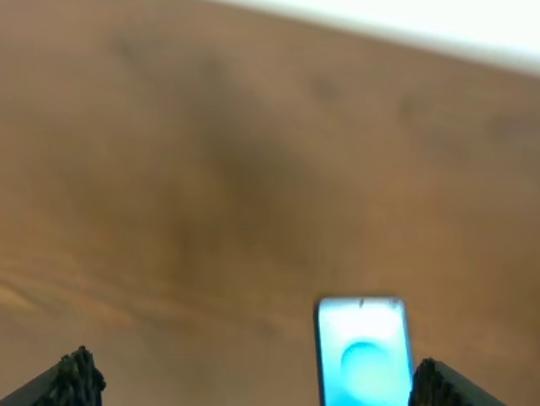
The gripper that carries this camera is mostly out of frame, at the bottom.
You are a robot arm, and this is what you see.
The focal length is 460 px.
The phone located at (365, 358) lies to the gripper's right.
Relative to the camera, the phone located at (365, 358) sits at a depth of 35.8 cm.
